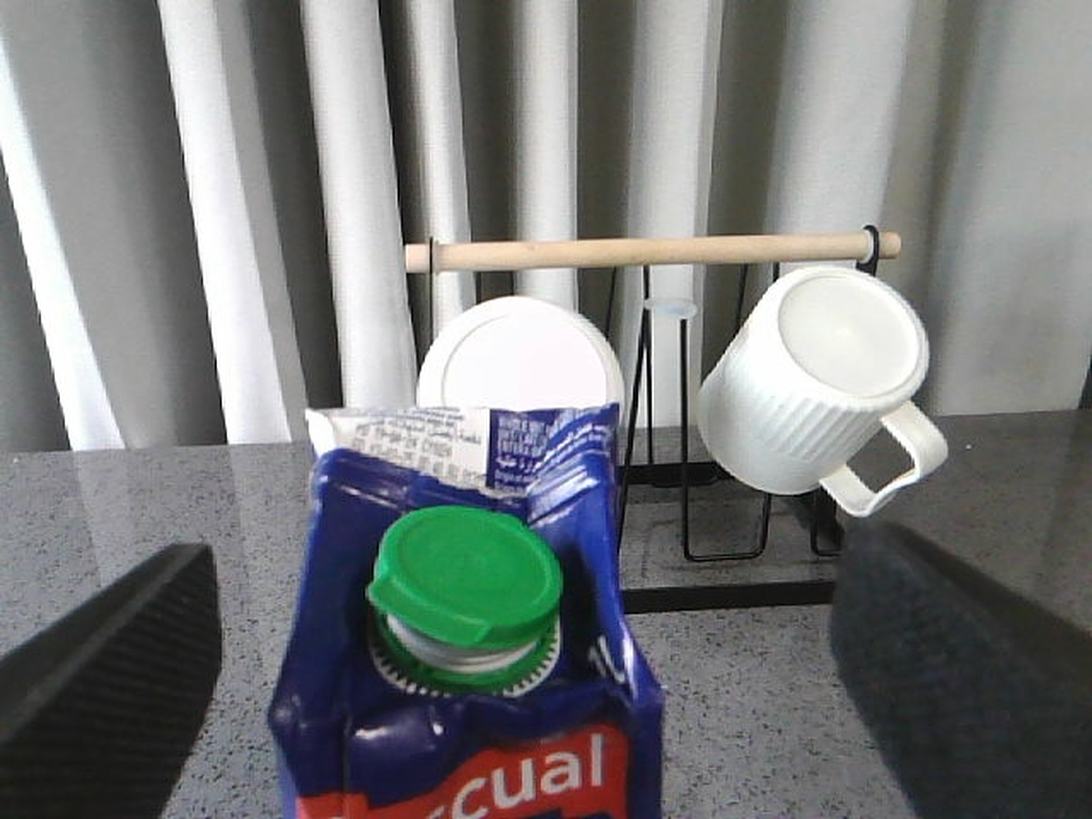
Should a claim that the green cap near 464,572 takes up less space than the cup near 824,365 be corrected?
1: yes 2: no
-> 2: no
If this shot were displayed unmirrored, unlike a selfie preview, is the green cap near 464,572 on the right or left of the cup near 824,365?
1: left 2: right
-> 1: left
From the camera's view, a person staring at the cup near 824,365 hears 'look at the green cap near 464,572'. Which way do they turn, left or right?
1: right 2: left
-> 2: left
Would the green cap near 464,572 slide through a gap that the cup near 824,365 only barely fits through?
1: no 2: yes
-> 2: yes
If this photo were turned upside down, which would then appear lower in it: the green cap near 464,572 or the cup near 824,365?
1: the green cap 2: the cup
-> 2: the cup
